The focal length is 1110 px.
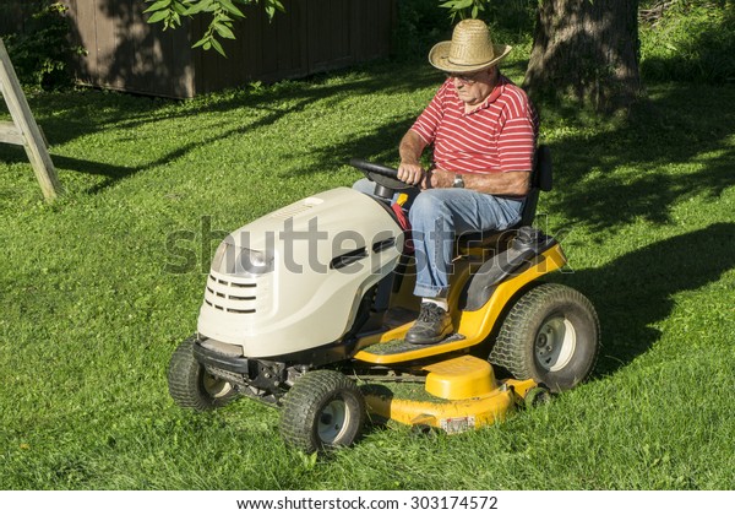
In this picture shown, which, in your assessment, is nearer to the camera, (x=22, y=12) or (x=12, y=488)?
(x=12, y=488)

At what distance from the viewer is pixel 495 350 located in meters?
5.49

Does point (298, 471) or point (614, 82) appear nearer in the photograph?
point (298, 471)

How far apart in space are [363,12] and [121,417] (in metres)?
12.8

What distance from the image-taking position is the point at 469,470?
15.2 feet

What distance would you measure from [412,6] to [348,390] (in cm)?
1533

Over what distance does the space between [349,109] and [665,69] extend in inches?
182

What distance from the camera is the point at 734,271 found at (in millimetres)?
7656

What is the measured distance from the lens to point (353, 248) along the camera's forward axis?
5.00 metres

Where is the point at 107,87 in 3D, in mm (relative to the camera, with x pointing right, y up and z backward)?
(-3495, 2278, -14961)

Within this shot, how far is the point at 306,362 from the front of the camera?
4.95 m

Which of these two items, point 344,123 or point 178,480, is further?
point 344,123

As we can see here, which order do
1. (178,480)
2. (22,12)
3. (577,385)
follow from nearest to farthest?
(178,480) → (577,385) → (22,12)

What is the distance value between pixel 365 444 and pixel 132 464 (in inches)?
39.7

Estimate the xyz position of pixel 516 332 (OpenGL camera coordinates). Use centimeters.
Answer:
(72, -37, -540)

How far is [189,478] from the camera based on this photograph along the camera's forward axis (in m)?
4.57

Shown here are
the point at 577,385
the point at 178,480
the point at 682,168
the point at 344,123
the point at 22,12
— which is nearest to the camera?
the point at 178,480

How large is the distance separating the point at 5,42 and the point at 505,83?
36.2 feet

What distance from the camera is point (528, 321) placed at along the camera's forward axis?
539 cm

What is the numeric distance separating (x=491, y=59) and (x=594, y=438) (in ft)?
6.18

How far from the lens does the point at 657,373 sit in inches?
220

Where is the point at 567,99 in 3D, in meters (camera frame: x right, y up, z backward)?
(2.13, 1.67, -11.84)

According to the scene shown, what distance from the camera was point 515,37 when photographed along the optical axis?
1845cm
